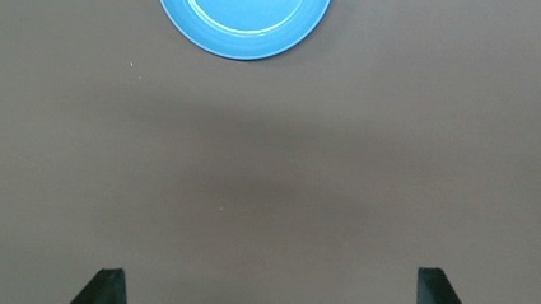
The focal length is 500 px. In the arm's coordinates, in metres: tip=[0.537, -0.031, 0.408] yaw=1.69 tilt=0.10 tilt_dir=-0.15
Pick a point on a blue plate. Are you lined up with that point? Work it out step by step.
Blue plate: pixel (213, 15)
Where the gripper would land: (305, 79)
Gap right in the picture ≈ -0.101 m
Gap up in the picture ≈ 0.075 m
Picture right, in the arm's axes = (cos(yaw), sin(yaw)) = (cos(1.69), sin(1.69)) = (-0.119, 0.993)
Picture up, in the arm's axes = (-sin(yaw), cos(yaw)) = (-0.993, -0.119)
Move = gap right * picture right + gap up * picture up = -0.101 * (-0.119, 0.993) + 0.075 * (-0.993, -0.119) = (-0.062, -0.109) m
Target = tip + move = (0.537, -0.031) + (-0.062, -0.109) = (0.475, -0.140) m
Distance to move = sqrt((-0.062)^2 + (-0.109)^2) = 0.125 m
Lined up (within 0.02 m)? 0.125 >= 0.02, so no
